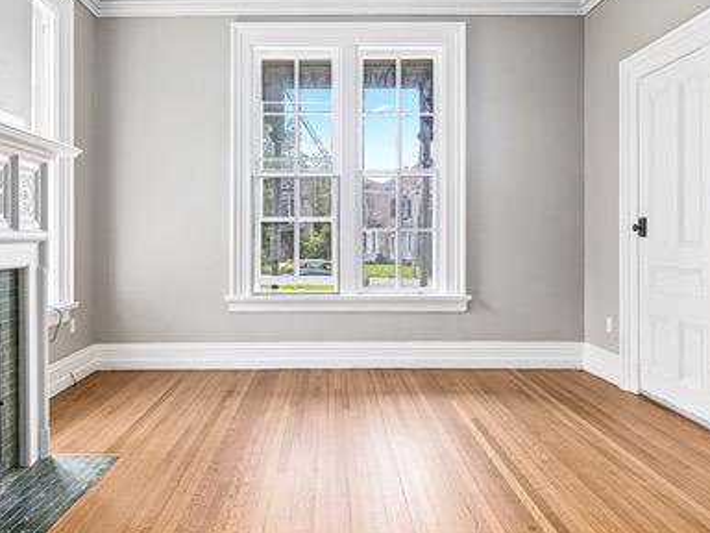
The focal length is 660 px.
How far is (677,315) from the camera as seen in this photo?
12.9 feet

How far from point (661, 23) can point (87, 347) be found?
14.7 ft

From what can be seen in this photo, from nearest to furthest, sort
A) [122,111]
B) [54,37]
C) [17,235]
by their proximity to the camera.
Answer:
[17,235]
[54,37]
[122,111]

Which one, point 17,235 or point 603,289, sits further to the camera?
point 603,289

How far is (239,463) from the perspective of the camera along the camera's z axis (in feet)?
10.1

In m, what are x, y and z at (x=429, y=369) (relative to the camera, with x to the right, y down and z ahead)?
(0.57, 0.79, 5.19)

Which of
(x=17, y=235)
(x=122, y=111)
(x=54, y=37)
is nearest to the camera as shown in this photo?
(x=17, y=235)

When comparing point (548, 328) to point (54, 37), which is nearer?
point (54, 37)

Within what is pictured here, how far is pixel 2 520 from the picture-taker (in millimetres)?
2421

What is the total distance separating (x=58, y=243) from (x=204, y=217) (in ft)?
3.59

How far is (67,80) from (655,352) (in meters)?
4.24

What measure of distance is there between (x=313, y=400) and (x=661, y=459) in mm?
1964

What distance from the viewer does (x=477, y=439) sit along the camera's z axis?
3.49 m

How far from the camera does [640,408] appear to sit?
4.14m

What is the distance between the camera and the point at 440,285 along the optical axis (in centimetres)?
526

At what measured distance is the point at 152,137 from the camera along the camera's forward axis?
497cm

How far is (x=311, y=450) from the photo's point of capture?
327 centimetres

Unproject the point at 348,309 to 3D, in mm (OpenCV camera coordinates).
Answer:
(-56, 333, 5164)

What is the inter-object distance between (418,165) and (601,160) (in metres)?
1.35

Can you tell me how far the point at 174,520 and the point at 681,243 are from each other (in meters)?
3.11

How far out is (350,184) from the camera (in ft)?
16.9

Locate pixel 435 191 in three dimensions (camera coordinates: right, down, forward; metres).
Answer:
(0.63, -0.60, 5.22)
